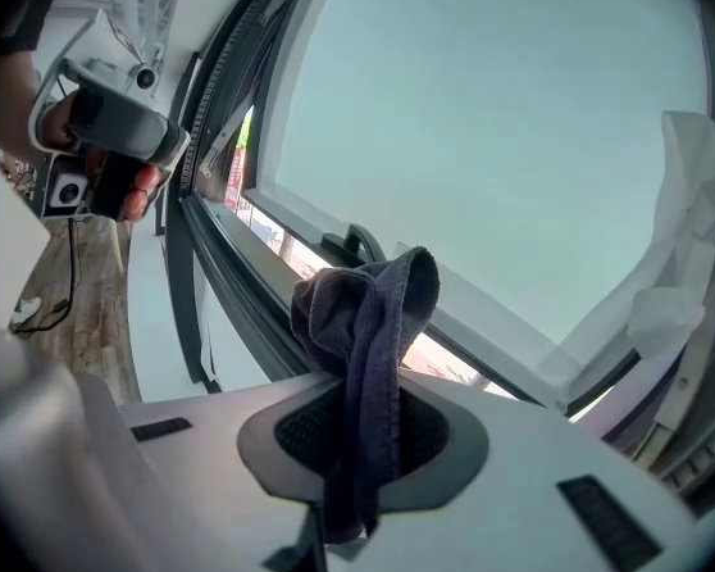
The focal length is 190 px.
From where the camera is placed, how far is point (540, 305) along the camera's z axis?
7.03 inches

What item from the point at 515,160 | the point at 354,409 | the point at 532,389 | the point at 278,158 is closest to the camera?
the point at 354,409

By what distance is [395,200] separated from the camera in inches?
10.27

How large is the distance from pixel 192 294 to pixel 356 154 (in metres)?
0.659

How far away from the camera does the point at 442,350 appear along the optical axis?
0.782ft

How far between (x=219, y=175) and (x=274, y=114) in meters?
0.213

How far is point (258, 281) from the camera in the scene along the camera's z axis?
0.637 ft

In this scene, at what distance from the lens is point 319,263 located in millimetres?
334

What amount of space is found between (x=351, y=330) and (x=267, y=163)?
0.525 meters

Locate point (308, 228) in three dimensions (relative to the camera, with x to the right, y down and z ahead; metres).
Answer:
(-0.098, -0.111, 0.366)

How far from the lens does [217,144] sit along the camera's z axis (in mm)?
344

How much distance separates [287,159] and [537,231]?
18.84 inches

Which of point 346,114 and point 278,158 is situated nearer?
point 346,114

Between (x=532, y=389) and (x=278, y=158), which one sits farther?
(x=278, y=158)

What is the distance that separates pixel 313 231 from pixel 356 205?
105 mm

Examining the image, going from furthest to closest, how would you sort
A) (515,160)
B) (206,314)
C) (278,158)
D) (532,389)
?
1. (206,314)
2. (278,158)
3. (532,389)
4. (515,160)

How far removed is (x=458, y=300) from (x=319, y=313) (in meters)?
0.214

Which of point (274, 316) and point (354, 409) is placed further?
point (274, 316)

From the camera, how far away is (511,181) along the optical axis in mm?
162

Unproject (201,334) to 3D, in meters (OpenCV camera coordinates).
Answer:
(-0.596, 0.189, 0.632)

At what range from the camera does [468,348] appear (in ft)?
0.726

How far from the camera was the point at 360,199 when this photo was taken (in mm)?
296

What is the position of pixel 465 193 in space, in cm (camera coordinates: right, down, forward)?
(13.1, -11.3, 20.0)
